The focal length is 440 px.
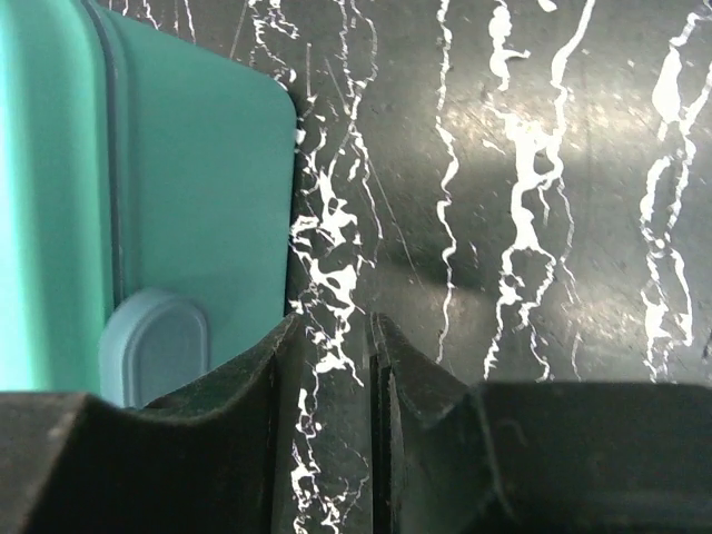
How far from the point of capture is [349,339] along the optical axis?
0.825 ft

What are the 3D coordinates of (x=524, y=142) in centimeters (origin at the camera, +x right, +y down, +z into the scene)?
(7.7, -5.9, 20.0)

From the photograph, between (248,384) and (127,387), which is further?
(127,387)

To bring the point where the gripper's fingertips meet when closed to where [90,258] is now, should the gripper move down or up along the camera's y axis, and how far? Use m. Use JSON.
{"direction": "up", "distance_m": 0.020}

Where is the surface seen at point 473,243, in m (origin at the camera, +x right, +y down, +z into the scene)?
(0.058, -0.014, 0.218)

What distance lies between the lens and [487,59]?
197mm

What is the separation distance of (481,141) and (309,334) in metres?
0.141

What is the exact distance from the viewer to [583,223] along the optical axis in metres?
0.200

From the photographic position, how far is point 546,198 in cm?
20.2

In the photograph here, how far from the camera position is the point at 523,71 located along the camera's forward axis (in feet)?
0.636

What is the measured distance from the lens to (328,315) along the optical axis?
25.2cm

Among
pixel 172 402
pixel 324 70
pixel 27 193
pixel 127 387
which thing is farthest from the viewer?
pixel 324 70

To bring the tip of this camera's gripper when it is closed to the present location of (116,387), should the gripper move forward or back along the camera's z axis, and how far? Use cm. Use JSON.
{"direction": "back", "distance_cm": 2.5}

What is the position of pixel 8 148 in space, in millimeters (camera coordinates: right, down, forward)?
(-78, -27, 97)

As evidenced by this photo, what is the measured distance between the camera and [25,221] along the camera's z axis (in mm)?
101

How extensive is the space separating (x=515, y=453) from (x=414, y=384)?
2.11 inches

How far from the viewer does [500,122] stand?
201 millimetres

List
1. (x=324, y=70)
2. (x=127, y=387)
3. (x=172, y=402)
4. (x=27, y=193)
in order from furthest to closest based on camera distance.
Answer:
(x=324, y=70) → (x=127, y=387) → (x=27, y=193) → (x=172, y=402)

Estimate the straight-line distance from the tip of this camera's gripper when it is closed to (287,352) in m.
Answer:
0.040

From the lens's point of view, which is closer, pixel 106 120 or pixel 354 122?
pixel 106 120

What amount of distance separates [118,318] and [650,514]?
0.130 metres

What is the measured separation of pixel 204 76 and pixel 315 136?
0.083 meters

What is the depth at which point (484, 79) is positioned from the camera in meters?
0.199

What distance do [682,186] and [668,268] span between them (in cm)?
3.6

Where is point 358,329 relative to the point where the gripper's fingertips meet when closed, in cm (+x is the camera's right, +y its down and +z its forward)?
(0.9, 1.6, 9.9)

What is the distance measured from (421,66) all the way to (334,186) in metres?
0.072
